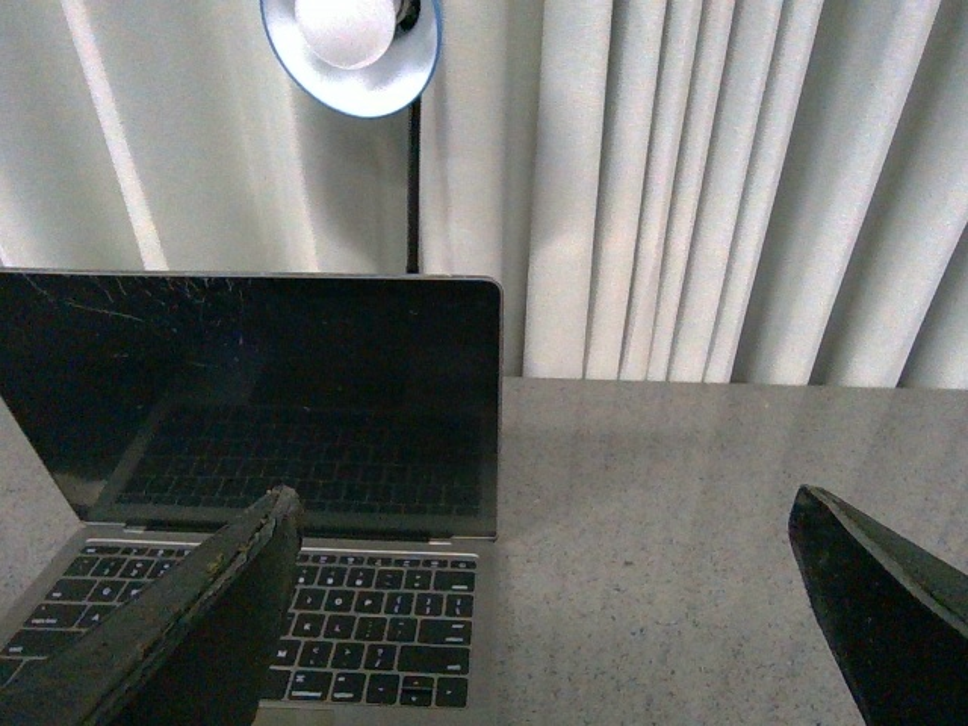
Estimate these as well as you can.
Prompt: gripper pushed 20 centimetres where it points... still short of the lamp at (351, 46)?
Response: yep

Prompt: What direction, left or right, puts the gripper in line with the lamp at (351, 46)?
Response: left

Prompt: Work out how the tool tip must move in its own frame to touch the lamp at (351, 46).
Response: left 8.9 centimetres; up 5.9 centimetres; forward 33.0 centimetres

